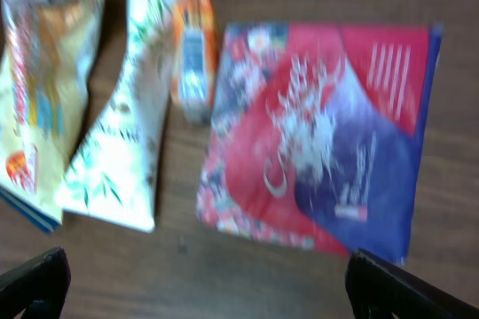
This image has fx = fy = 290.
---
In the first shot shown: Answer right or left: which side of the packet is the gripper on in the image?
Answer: right
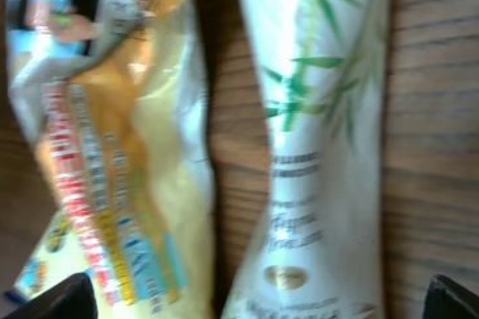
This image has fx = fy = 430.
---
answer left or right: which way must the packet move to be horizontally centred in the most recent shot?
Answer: right
